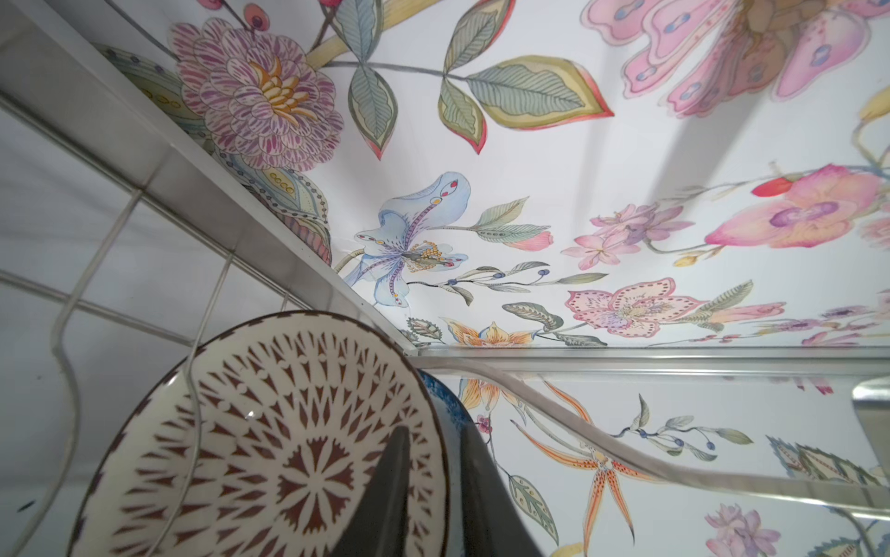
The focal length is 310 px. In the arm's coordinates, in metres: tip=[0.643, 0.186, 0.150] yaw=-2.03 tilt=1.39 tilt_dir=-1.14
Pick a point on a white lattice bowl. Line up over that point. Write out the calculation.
White lattice bowl: at (269, 434)
Going straight down, the gripper lands at: (182, 435)
Offset right in the picture: about 0.031 m
Offset up in the picture: about -0.001 m
Picture right, in the arm's axes = (cos(yaw), sin(yaw)) = (cos(-2.03), sin(-2.03)) = (-0.443, -0.896)
Picture up, in the arm's axes = (-sin(yaw), cos(yaw)) = (0.896, -0.443)
Move = offset right * picture right + offset up * picture up = 0.031 * (-0.443, -0.896) + (-0.001) * (0.896, -0.443) = (-0.015, -0.027) m
New position = tip + move = (0.643, 0.186) + (-0.015, -0.027) = (0.628, 0.159) m
Length of the move = sqrt((-0.015)^2 + (-0.027)^2) = 0.031 m
Already lined up (within 0.02 m)? 0.031 >= 0.02, so no
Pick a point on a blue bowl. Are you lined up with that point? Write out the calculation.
Blue bowl: at (441, 390)
Going straight down, the gripper lands at: (182, 435)
Offset right in the picture: about 0.088 m
Offset up in the picture: about 0.017 m
Picture right, in the arm's axes = (cos(yaw), sin(yaw)) = (cos(-2.03), sin(-2.03)) = (-0.443, -0.896)
Picture up, in the arm's axes = (-sin(yaw), cos(yaw)) = (0.896, -0.443)
Move = offset right * picture right + offset up * picture up = 0.088 * (-0.443, -0.896) + 0.017 * (0.896, -0.443) = (-0.024, -0.086) m
New position = tip + move = (0.643, 0.186) + (-0.024, -0.086) = (0.619, 0.100) m
Length of the move = sqrt((-0.024)^2 + (-0.086)^2) = 0.089 m
Lined up (within 0.02 m)? 0.089 >= 0.02, so no
